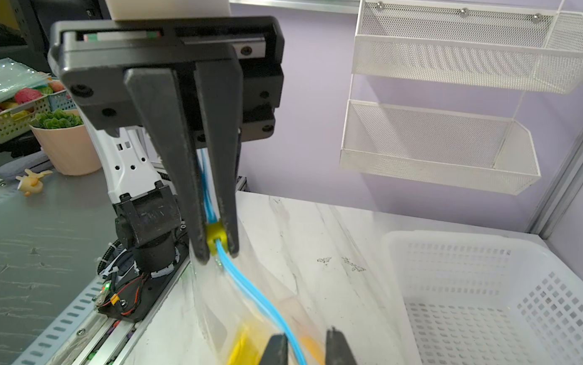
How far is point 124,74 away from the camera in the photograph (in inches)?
4.82

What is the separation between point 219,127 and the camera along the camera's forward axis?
12.7 centimetres

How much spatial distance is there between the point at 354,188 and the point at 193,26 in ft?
2.004

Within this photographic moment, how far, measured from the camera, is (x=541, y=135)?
559 millimetres

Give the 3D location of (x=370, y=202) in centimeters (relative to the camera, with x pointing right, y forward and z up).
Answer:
(20.4, 71.2, -4.8)

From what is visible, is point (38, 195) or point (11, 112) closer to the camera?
point (38, 195)

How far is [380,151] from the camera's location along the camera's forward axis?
606 millimetres

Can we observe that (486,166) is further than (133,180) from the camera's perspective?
Yes

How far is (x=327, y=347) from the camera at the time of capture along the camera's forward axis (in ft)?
0.279

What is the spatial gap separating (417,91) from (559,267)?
360mm

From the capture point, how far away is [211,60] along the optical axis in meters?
0.129

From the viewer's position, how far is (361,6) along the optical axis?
1.488ft

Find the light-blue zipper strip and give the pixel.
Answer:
[240,275]

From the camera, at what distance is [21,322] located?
418mm

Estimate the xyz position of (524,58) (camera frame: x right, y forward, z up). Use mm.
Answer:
(320, 372, 159)

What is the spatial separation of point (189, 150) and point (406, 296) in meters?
0.446

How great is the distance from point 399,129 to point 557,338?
0.396m

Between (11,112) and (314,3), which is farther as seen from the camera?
(11,112)
